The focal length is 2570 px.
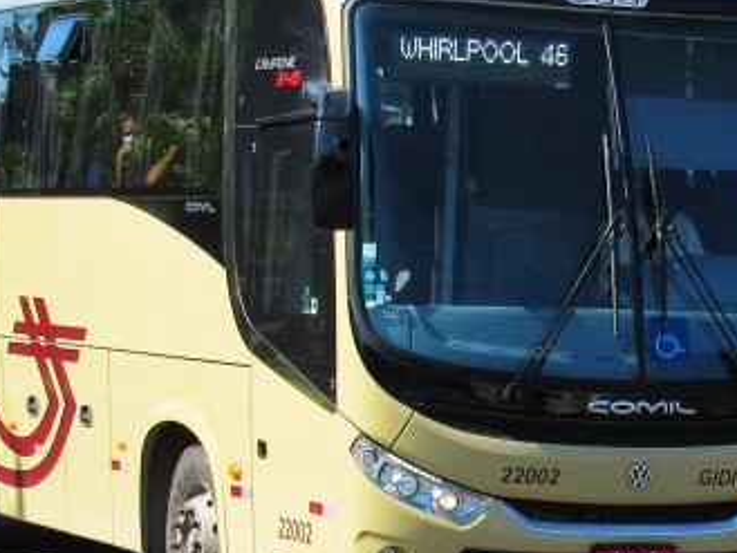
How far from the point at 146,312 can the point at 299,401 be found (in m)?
1.96

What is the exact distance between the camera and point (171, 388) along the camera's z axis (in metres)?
12.6

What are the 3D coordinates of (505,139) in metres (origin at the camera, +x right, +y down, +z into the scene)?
(0.59, -0.59, 11.15)

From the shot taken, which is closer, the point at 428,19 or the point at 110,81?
the point at 428,19

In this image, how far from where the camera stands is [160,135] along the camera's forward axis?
42.7 ft

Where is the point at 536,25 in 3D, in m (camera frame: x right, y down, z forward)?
(0.74, -1.10, 11.33)

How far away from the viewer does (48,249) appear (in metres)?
14.3

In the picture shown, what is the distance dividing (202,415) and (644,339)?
7.82 ft

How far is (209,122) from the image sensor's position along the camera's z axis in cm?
1242

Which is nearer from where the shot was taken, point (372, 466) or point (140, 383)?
point (372, 466)

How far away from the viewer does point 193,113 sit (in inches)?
497

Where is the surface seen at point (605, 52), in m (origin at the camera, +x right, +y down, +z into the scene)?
(1.05, -0.99, 11.37)

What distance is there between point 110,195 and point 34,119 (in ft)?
4.74

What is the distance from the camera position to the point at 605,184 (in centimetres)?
1116

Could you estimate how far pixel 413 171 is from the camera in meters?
11.0

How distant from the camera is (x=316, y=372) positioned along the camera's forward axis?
11037 mm

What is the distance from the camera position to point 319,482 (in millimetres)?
10965

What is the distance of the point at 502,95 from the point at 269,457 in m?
1.91

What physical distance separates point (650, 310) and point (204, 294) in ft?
7.68

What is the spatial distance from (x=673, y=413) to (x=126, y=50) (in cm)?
421

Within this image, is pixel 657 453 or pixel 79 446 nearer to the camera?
pixel 657 453
